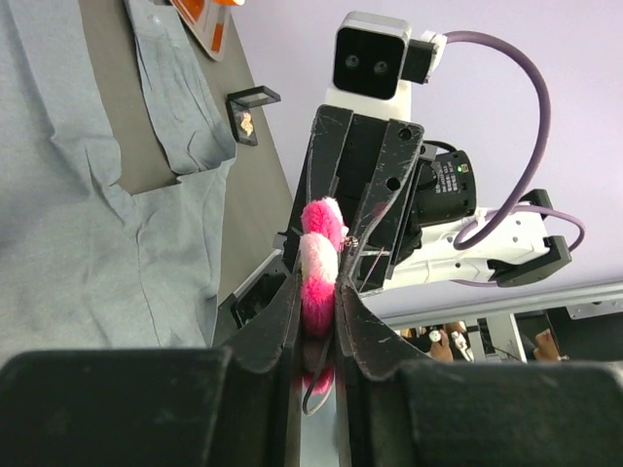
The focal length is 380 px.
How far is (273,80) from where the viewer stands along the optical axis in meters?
0.78

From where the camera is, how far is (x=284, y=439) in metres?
0.07

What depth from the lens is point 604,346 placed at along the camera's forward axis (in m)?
0.87

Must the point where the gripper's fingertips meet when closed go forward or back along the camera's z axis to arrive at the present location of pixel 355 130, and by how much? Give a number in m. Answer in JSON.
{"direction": "forward", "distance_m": 0.082}

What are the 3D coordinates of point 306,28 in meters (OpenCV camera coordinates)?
(-0.020, -0.401, 0.736)

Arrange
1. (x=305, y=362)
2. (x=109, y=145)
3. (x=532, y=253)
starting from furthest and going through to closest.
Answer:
(x=532, y=253) → (x=109, y=145) → (x=305, y=362)

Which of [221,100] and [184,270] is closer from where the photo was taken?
[184,270]

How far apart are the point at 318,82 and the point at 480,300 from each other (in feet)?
1.92

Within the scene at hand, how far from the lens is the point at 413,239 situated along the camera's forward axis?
0.35 meters

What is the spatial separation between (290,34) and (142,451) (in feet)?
2.71

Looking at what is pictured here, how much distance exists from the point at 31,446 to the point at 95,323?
340 millimetres

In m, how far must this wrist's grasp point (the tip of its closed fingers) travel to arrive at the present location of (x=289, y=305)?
0.04

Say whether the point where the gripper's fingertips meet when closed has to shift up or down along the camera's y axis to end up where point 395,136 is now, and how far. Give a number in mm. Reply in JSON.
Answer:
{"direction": "up", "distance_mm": 75}

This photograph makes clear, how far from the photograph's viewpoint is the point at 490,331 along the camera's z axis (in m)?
0.96

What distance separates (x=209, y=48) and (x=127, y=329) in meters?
0.47

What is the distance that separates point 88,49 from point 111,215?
175 millimetres

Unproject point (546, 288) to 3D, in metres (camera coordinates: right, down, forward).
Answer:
(0.492, 0.116, 0.805)

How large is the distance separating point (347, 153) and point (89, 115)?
0.27 m

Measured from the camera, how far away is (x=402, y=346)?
7.9cm

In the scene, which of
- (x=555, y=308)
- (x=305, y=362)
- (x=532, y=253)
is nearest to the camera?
(x=305, y=362)

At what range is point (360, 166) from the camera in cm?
23.2

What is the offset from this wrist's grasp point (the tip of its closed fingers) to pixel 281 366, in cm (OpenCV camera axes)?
(-0.7, 0.5, -8.0)

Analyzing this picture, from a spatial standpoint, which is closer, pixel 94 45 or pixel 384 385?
pixel 384 385

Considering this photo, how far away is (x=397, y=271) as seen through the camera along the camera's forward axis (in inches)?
20.40

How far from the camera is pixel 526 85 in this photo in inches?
27.04

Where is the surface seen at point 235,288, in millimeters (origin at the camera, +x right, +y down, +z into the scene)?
(-116, 77, 542)

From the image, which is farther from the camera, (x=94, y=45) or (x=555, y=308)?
(x=555, y=308)
